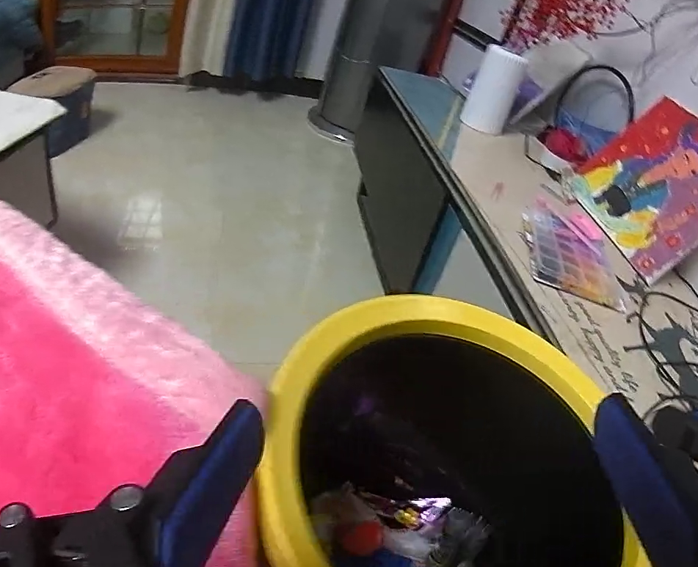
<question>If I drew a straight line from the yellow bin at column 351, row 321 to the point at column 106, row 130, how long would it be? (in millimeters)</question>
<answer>about 1639 millimeters</answer>
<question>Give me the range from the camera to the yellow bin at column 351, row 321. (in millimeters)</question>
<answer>about 281 millimeters</answer>
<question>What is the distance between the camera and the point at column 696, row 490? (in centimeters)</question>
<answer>about 6 centimeters</answer>
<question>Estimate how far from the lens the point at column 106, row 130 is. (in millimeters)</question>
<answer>about 1481 millimeters</answer>
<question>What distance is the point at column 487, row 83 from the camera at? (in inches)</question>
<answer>about 35 inches</answer>
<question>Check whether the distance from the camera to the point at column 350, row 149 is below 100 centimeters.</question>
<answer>no</answer>
